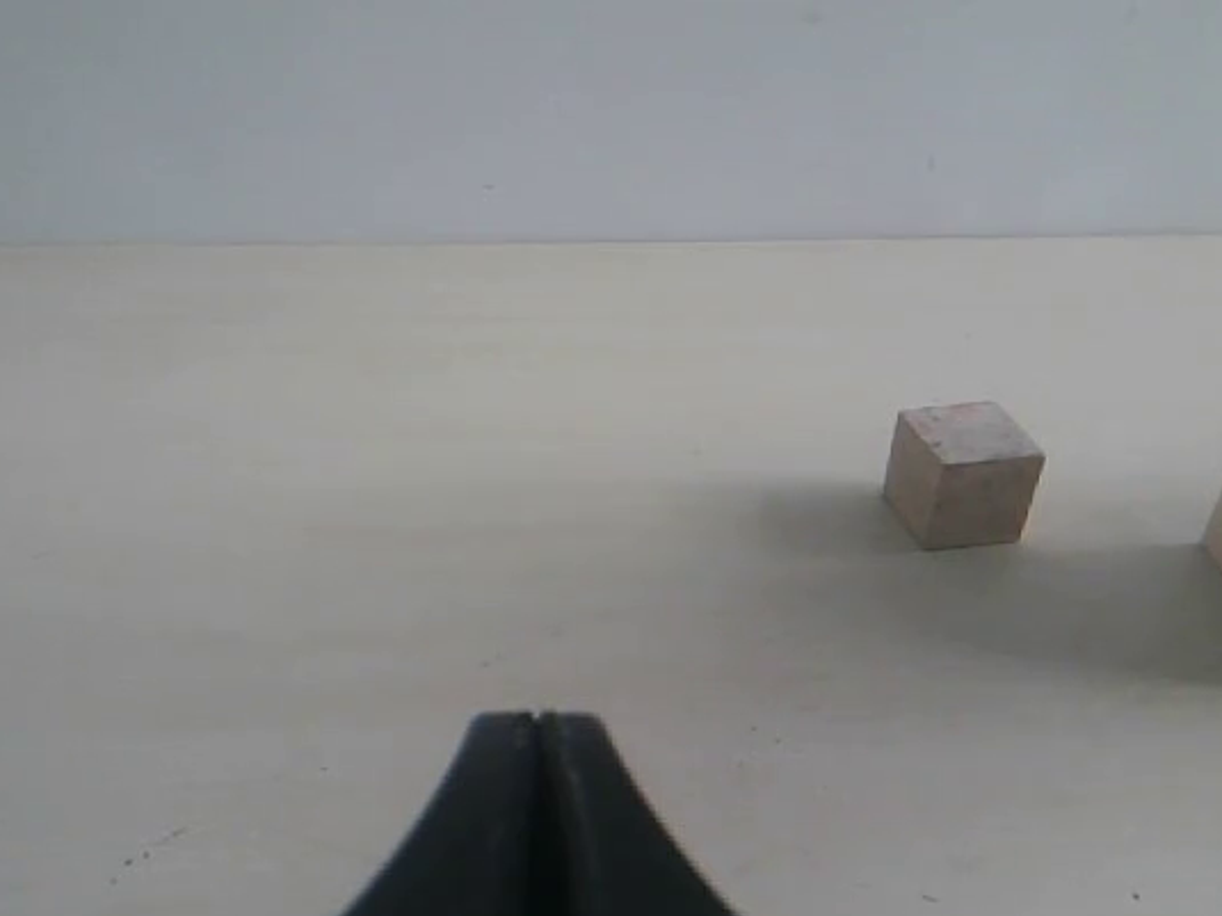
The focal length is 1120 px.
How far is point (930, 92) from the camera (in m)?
0.619
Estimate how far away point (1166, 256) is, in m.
0.642
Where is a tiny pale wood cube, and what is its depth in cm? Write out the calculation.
Pixel: (962, 473)
Endpoints: (957, 404), (970, 545)
Span in pixels = sqrt((970 - 957)^2 + (545 - 404)^2) = 142 px
Actual span: about 5.4 cm
Depth = focal length * actual span / span in pixels = 1120 * 5.4 / 142 = 42.6 cm
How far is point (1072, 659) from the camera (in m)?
0.381
